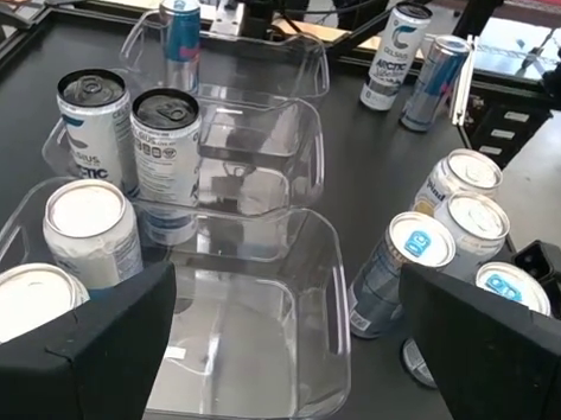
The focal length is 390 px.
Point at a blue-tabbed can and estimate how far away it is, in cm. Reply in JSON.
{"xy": [450, 50], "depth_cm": 52.7}
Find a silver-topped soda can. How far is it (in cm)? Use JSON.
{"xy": [33, 292], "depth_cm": 22.7}
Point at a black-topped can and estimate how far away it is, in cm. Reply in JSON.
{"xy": [165, 116], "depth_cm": 30.0}
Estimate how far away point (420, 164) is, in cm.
56.9
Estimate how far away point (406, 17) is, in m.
0.531
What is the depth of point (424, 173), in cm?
55.7
